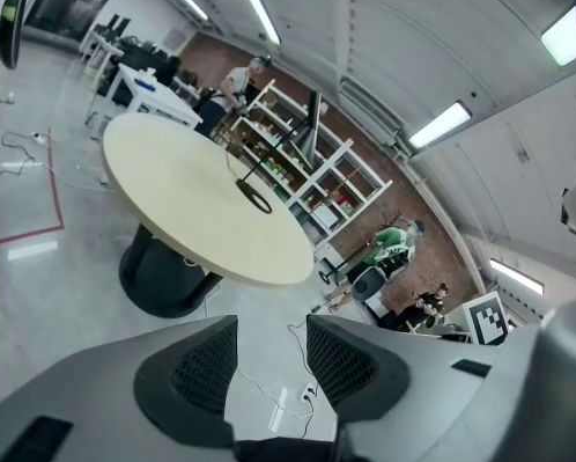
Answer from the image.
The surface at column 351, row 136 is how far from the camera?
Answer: 332.8 centimetres
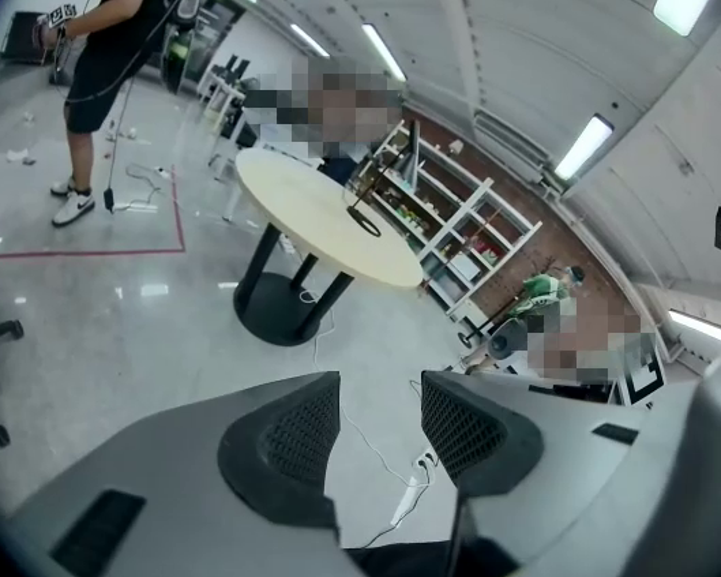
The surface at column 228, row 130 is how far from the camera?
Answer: 157.9 centimetres
